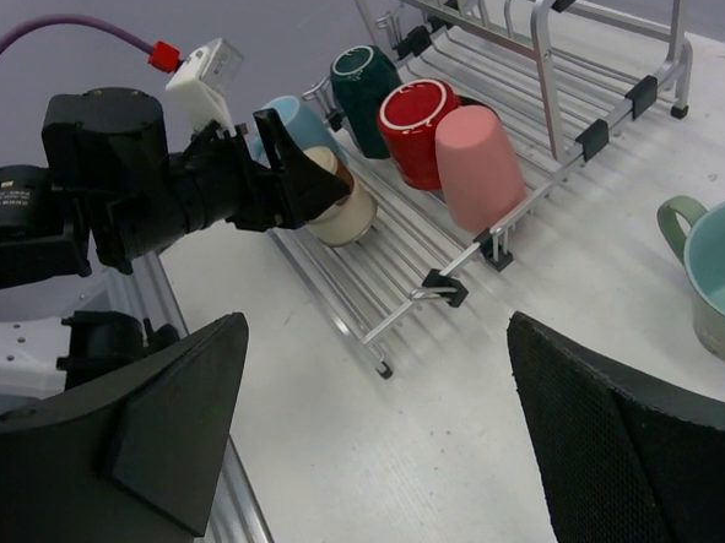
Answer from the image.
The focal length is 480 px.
Prompt: If the light blue cup seen at (308, 129) were stacked directly on top of the mug seen at (719, 254), which way would the light blue cup seen at (308, 129) have to shift sideways in the image: right or left?
Response: right

Prompt: Suppose the arm on whichever side of the frame is closer handles the mug seen at (719, 254). Is that the right-side arm?
Response: yes

Prompt: Suppose someone insists the mug seen at (719, 254) is not closer to the camera than the light blue cup seen at (308, 129). Are they wrong or right?
Response: wrong

